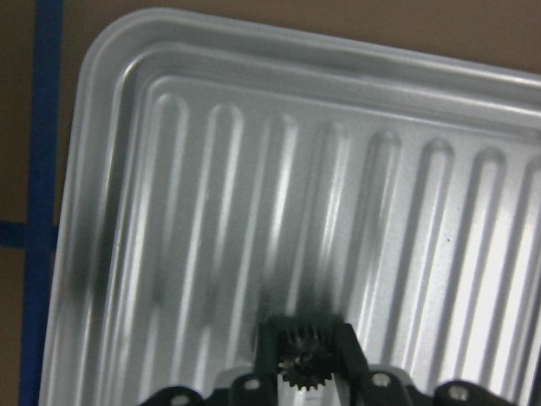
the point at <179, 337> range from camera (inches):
6.0
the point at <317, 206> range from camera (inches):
5.9
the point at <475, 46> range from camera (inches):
5.9
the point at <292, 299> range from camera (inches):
6.0
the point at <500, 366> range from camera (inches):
6.2
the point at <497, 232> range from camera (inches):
6.0
